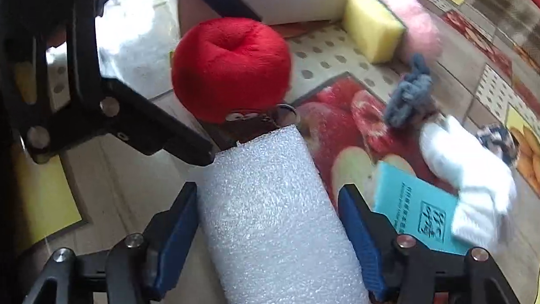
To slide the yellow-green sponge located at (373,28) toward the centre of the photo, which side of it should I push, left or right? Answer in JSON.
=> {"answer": "right"}
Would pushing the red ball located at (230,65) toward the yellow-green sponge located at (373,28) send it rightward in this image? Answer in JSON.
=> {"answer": "yes"}
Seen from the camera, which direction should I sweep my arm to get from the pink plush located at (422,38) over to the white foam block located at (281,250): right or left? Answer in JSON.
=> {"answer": "left"}
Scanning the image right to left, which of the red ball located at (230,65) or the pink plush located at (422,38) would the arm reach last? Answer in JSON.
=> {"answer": "the red ball"}
